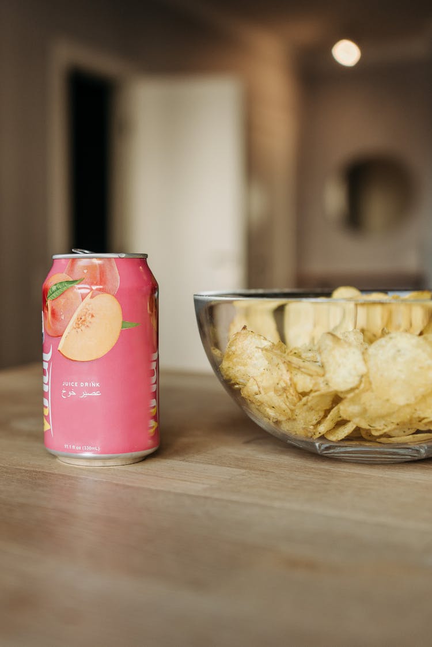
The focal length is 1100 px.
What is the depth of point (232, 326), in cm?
65.2
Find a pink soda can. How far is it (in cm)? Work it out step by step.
Location: (100, 358)
Edges: (98, 253), (102, 465)
Size in pixels = √((102 − 98)² + (465 − 253)²) = 212 px
Physical size ≈ 12.0 cm
Distance from the camera = focal length × physical size / size in pixels = 1100 × 12.0 / 212 = 62.3 cm
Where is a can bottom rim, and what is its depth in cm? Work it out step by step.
Location: (101, 458)
Edges: (48, 451), (156, 448)
Size in pixels = √((156 − 48)² + (451 − 448)²) = 108 px
Physical size ≈ 6.3 cm
Distance from the camera = focal length × physical size / size in pixels = 1100 × 6.3 / 108 = 64.2 cm
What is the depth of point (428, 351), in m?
0.60
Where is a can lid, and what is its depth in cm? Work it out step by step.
Location: (98, 256)
Edges: (53, 254), (147, 255)
Size in pixels = √((147 − 53)² + (255 − 254)²) = 94 px
Physical size ≈ 5.3 cm
Distance from the camera = focal length × physical size / size in pixels = 1100 × 5.3 / 94 = 62.0 cm
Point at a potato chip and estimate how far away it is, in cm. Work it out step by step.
Location: (341, 362)
Edges: (327, 332), (353, 388)
Size in pixels = √((353 − 327)² + (388 − 332)²) = 62 px
Physical size ≈ 3.3 cm
Distance from the camera = focal length × physical size / size in pixels = 1100 × 3.3 / 62 = 58.5 cm
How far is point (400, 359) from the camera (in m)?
0.59
